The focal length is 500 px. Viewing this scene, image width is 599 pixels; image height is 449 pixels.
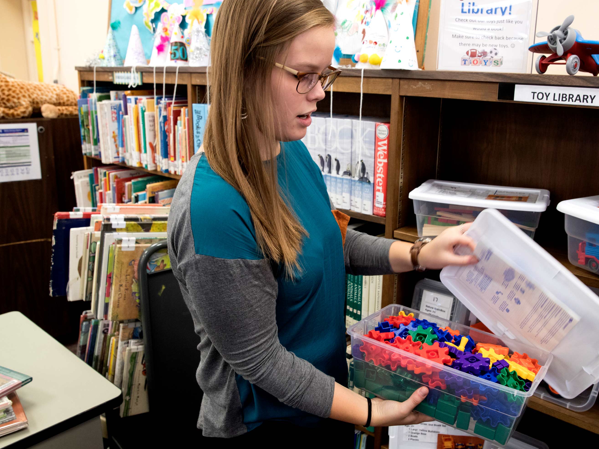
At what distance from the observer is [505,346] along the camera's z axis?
3.56 ft

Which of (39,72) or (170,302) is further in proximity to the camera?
(39,72)

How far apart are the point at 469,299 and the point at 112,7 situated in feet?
9.48

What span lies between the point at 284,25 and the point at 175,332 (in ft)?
3.84

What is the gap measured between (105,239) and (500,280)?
4.43ft

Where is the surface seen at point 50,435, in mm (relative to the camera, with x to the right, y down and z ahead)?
(-607, 517, 1283)

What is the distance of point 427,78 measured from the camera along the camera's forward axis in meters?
1.25

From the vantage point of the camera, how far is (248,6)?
0.86 meters

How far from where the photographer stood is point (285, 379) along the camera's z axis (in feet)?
3.01

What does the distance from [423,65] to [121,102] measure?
163cm

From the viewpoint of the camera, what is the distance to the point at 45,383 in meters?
1.45

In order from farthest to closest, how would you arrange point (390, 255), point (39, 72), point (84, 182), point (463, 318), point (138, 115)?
point (39, 72)
point (84, 182)
point (138, 115)
point (463, 318)
point (390, 255)

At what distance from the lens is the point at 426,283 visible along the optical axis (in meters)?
1.55

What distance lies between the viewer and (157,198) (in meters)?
2.52

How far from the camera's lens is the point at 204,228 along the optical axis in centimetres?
84

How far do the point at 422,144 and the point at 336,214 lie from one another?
0.42m

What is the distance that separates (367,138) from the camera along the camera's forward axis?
4.81 feet

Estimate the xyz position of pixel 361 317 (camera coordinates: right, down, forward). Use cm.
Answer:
(21, 32, 170)

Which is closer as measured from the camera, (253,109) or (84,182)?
(253,109)

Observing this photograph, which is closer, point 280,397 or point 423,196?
point 280,397

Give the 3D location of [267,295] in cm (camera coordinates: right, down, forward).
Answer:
(-5, 13, 90)

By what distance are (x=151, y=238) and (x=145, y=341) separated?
38 cm

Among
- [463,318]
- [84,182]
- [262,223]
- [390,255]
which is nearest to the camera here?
[262,223]
